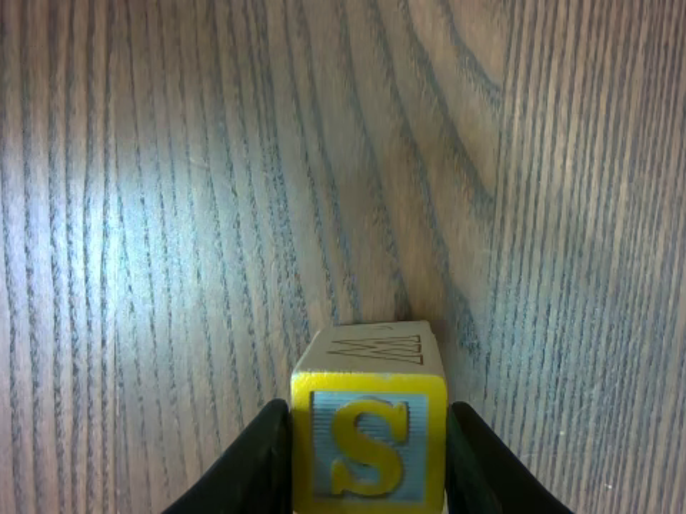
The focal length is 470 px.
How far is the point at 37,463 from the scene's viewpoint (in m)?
0.167

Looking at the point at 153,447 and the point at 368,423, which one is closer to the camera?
the point at 368,423

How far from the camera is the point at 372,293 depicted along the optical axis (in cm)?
14.7

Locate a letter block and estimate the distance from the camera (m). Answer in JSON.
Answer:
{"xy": [365, 430], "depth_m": 0.083}

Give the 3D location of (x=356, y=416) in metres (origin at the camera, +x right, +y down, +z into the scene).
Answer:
(0.003, 0.029, 0.084)

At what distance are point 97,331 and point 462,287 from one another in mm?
120

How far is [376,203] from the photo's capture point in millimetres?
144

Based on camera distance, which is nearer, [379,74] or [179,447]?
[379,74]

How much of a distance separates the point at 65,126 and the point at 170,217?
0.143 ft

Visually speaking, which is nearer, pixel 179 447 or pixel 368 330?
pixel 368 330

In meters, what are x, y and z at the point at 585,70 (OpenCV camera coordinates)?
(0.072, -0.056, 0.132)

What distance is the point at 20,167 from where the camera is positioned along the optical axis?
0.511 feet

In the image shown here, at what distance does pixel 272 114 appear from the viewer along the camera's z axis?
144mm

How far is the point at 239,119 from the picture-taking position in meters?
0.146

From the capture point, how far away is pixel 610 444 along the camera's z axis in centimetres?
14.3

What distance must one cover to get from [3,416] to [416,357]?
15.0 cm

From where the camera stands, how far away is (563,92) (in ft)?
0.437

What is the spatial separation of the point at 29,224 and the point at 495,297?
0.496 feet
